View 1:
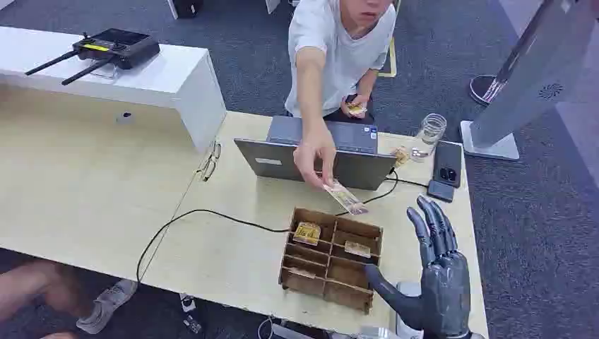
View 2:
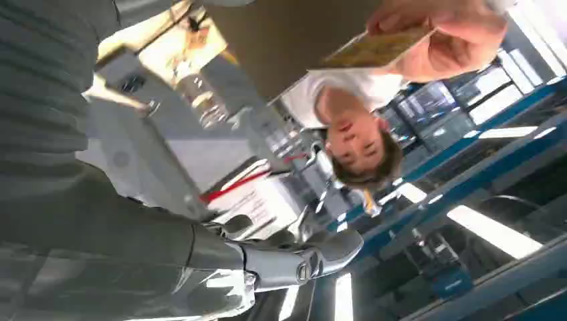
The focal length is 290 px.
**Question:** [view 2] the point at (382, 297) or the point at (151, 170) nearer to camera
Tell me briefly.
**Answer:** The point at (151, 170).

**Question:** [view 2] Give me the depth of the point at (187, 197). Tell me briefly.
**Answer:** Looks like 1.52 meters.

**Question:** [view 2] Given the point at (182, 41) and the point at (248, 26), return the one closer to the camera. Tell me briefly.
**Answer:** The point at (248, 26), by the look of it.

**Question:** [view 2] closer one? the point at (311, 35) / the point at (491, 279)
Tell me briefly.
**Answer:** The point at (311, 35) is nearer the lens.

